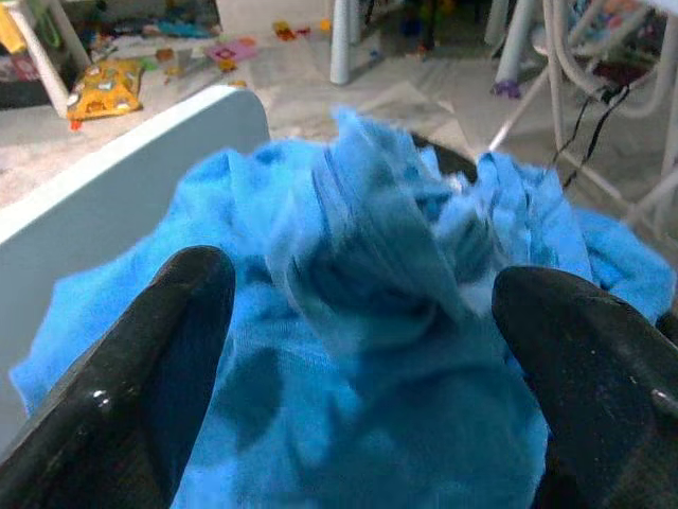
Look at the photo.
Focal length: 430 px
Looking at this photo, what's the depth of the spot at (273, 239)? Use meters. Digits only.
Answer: 0.126
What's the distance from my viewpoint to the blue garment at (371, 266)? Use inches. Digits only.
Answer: 4.5
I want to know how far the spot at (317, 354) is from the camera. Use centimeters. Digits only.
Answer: 13.2
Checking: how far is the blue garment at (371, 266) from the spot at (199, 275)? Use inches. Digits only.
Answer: 1.8
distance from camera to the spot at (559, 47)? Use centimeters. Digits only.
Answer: 85.9
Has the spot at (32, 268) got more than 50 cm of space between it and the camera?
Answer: no
